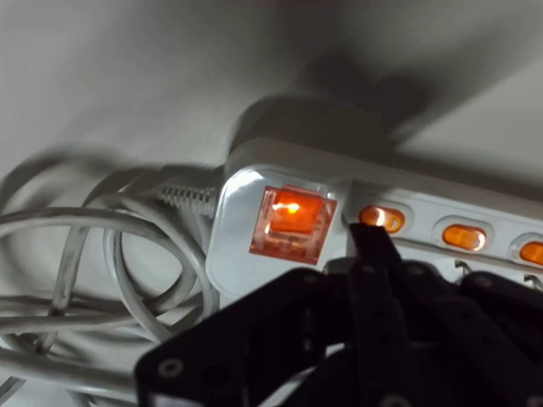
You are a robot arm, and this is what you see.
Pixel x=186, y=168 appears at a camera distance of 21.7 centimeters.
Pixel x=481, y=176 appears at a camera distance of 21.7 centimeters.
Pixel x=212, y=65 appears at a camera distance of 19.4 centimeters.
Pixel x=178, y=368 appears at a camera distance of 8.6 centimeters.
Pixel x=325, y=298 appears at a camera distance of 11.9 centimeters.
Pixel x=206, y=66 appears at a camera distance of 19.4 centimeters.
